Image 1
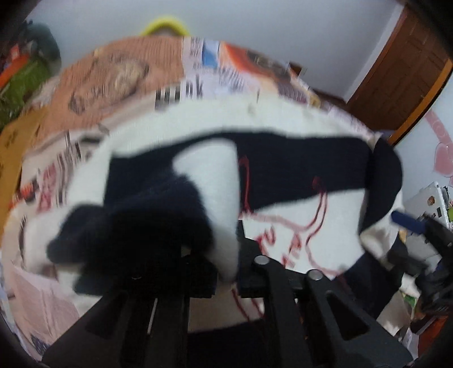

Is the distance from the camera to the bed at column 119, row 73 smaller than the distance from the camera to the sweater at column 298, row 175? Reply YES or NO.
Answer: NO
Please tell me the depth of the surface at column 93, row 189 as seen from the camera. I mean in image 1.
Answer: 14.4 cm
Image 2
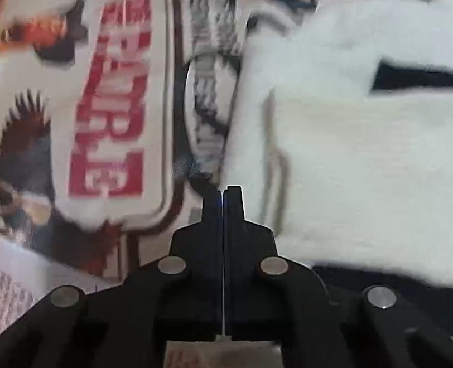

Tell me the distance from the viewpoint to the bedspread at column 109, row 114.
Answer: 17.6 cm
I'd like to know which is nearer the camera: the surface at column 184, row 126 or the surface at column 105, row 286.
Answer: the surface at column 105, row 286
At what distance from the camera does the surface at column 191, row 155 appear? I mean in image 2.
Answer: 17.6 cm
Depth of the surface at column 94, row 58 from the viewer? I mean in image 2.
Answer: 19.3 cm
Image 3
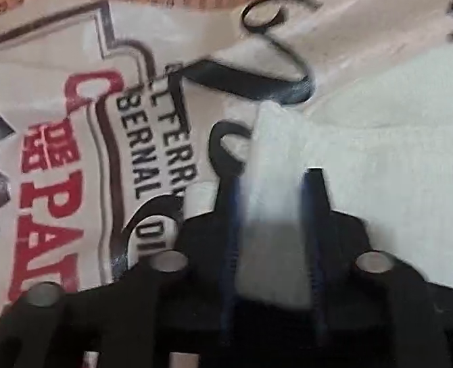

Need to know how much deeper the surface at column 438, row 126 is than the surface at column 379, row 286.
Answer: 6.4 cm
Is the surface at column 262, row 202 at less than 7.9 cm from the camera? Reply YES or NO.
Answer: NO
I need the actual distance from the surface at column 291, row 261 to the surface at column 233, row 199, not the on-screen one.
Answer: 2.9 cm
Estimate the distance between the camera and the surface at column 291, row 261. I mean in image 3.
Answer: 12.6 cm
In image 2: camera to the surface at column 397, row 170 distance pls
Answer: 14.2 cm
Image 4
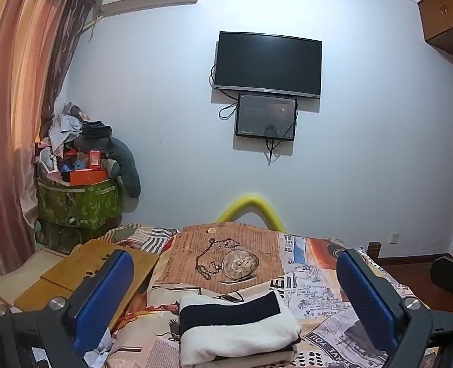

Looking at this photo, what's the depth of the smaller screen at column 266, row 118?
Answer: 156.2 cm
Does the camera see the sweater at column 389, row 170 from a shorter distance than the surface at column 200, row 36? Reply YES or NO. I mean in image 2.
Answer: YES
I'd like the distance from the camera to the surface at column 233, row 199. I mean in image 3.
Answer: 11.3 cm
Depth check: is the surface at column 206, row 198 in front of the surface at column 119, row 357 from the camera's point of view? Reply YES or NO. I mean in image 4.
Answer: NO
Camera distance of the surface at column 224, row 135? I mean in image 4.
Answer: 168.9 cm
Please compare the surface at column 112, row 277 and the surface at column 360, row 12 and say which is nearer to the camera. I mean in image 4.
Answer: the surface at column 112, row 277
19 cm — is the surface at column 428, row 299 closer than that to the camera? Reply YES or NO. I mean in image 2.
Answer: YES
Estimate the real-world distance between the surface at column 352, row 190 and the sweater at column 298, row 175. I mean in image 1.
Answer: 9.5 cm
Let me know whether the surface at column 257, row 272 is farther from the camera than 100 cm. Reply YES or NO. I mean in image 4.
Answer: NO
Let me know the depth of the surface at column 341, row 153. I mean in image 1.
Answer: 21.6 cm
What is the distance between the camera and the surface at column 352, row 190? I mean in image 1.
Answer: 19.5 cm
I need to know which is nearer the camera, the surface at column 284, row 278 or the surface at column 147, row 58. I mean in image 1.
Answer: the surface at column 284, row 278
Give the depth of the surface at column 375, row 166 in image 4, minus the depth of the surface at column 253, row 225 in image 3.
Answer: 149.0 cm
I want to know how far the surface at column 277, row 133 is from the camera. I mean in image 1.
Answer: 21.4 cm
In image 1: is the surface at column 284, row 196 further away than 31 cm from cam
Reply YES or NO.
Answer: NO
